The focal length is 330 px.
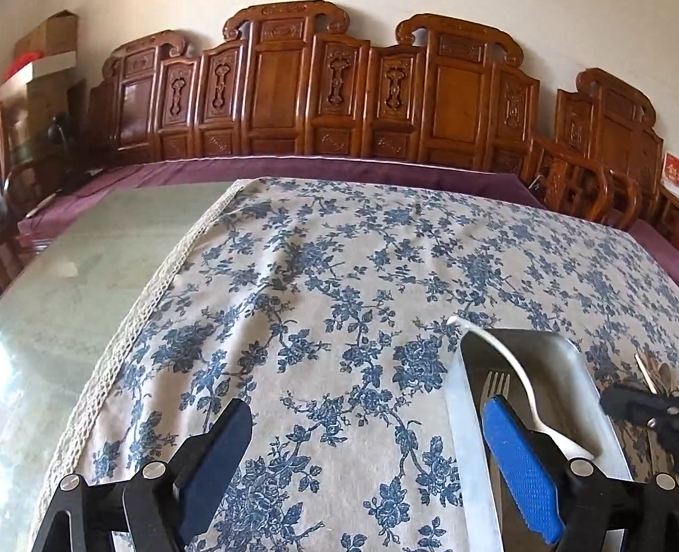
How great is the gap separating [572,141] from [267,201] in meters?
1.336

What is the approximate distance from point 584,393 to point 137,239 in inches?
25.03

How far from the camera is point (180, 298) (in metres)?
0.361

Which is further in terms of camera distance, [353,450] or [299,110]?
[299,110]

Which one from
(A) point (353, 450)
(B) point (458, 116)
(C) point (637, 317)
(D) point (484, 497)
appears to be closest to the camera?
(D) point (484, 497)

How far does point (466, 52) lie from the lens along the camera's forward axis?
1.034 metres

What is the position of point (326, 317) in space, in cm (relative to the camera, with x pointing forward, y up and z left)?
(34.5, -4.3, 1.4)

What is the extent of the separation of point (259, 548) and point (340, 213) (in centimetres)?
48.4

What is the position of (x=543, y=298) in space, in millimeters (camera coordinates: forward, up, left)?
(380, -24, -269)

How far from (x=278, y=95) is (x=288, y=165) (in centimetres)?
35.2

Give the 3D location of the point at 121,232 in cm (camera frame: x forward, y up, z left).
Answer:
(50.9, 9.0, 40.0)

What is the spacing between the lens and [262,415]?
0.810 feet

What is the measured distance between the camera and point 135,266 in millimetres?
418

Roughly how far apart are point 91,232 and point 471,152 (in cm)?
127.2

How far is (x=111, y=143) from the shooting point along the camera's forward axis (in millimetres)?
1281

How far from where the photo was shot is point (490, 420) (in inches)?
3.95

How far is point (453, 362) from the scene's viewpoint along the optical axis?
242 mm

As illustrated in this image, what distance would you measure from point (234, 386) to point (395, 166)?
103.8 cm

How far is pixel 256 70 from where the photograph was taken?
1.145 meters

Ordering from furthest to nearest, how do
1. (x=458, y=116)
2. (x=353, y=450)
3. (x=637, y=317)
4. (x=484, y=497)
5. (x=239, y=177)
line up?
1. (x=458, y=116)
2. (x=239, y=177)
3. (x=637, y=317)
4. (x=353, y=450)
5. (x=484, y=497)

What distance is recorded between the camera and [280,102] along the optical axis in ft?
3.909

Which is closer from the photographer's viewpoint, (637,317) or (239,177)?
(637,317)

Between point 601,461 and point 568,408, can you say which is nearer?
point 601,461
